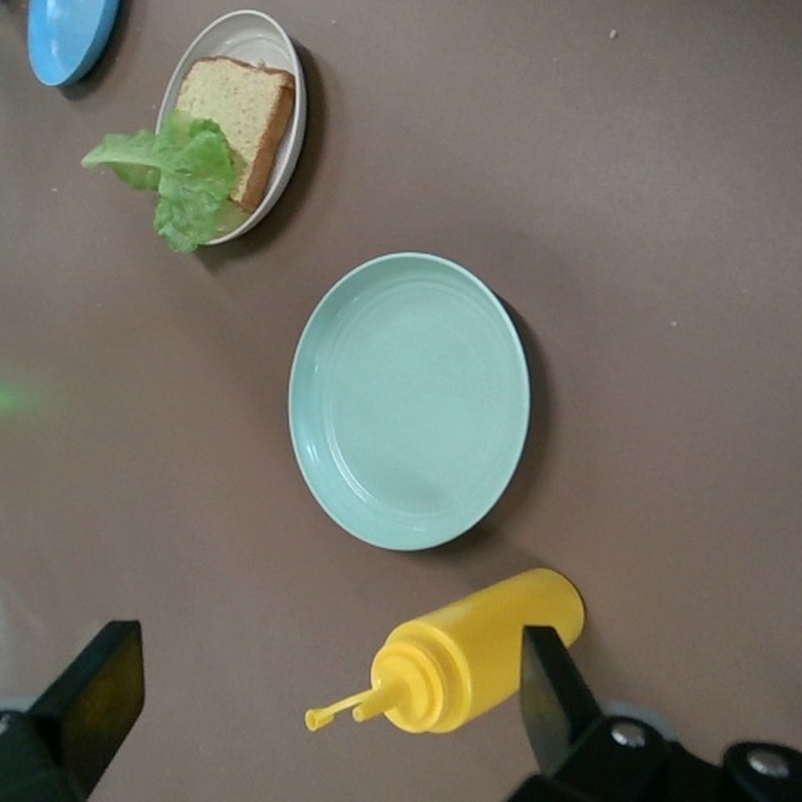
- fingertips to the yellow squeeze bottle under 60 millimetres? Return a boolean.
= False
- From the wrist cam's point of view, where is the mint-green plate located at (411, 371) relative to the gripper's aim, horizontally and vertically, in millimetres? Count right and up as positive.
= [35, 49]
- Given the gripper's current pointing direction, how far ahead of the fingertips is the mint-green plate, in millimetres?
= 293
